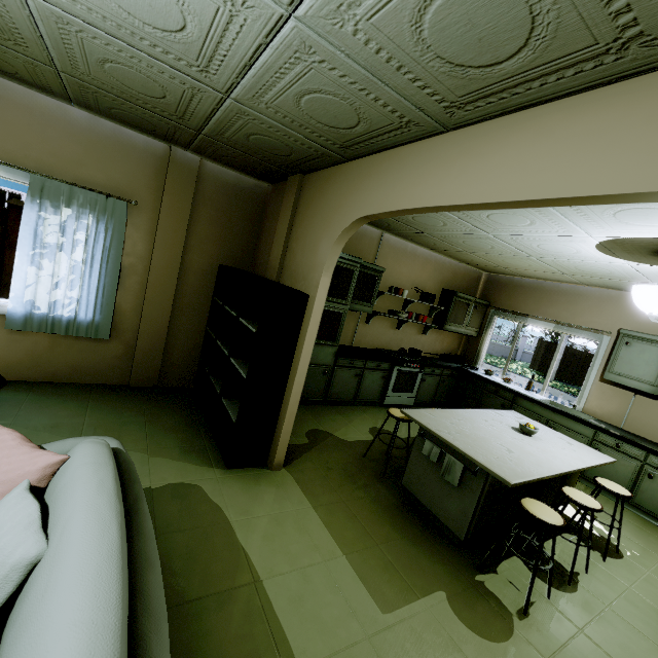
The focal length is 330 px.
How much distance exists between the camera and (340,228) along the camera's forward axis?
8.70ft

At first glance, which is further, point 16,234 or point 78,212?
point 16,234

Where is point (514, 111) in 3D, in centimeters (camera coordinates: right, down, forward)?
(86, -100, 152)

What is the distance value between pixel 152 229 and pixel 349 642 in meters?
4.01

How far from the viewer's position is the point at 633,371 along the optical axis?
4496 mm

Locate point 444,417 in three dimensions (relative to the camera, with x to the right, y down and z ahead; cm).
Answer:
(117, 90, 333)

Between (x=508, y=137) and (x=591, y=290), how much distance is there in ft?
16.7

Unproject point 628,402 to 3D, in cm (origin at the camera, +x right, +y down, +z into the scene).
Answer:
(433, 106, 475)

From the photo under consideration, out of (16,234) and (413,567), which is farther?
(16,234)

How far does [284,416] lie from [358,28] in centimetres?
268

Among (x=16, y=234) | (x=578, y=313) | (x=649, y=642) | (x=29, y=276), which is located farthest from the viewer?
(x=16, y=234)

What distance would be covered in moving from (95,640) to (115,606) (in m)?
0.09

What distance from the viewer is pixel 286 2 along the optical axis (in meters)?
1.24

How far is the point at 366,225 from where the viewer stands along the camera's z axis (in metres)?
5.14

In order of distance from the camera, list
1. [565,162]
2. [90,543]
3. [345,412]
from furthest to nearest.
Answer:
[345,412], [565,162], [90,543]

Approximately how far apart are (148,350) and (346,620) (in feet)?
11.2

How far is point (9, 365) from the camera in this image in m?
3.39

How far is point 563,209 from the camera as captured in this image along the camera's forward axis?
2.49m

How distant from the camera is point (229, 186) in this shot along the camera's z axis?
4008 mm

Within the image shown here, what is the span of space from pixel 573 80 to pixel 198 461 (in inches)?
135

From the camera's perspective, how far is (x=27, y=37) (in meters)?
2.04

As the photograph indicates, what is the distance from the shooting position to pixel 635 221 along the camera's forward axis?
2.37 m

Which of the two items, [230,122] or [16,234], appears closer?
[230,122]
